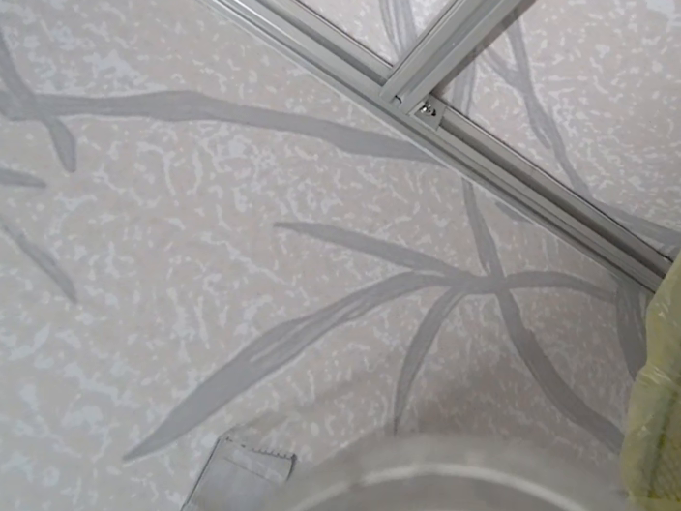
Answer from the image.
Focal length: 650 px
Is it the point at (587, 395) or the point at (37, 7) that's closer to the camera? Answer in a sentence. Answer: That's the point at (37, 7).
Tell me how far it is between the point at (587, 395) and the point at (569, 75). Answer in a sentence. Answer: It comes to 287 mm.
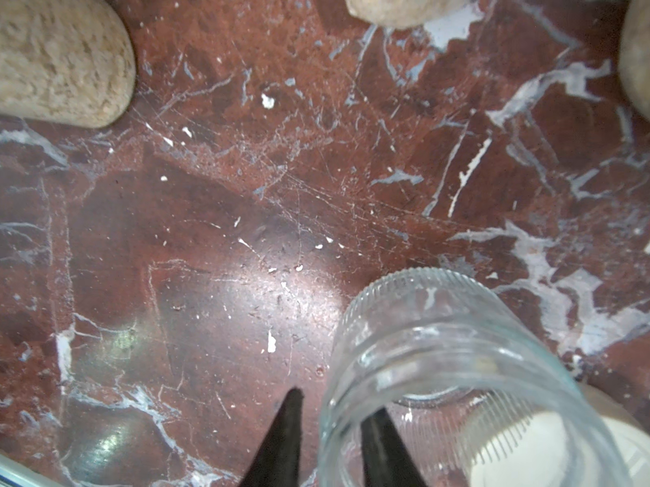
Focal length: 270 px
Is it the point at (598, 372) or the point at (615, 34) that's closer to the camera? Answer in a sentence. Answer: That's the point at (615, 34).
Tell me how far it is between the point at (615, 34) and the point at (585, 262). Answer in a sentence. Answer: It comes to 80 mm.
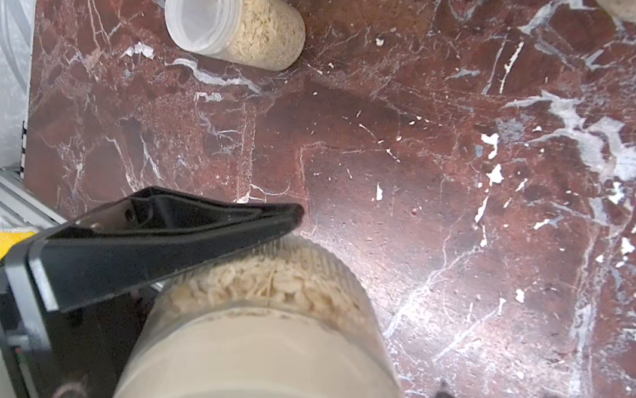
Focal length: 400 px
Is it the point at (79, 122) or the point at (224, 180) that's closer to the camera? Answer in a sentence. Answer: That's the point at (224, 180).
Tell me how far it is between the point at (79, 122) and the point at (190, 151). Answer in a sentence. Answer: It comes to 193 mm.
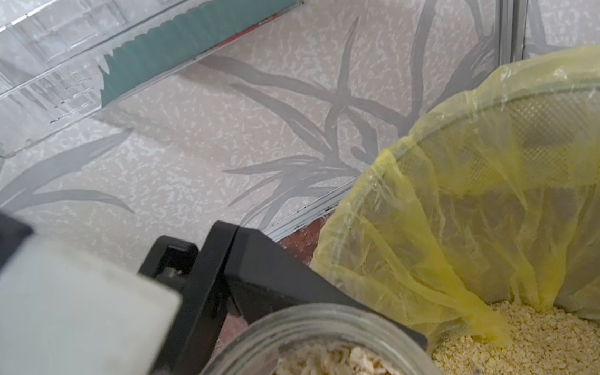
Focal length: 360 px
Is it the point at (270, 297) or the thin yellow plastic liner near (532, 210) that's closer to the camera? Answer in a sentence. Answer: That's the point at (270, 297).
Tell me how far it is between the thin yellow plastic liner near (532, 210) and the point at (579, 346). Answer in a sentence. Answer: It comes to 176 mm.
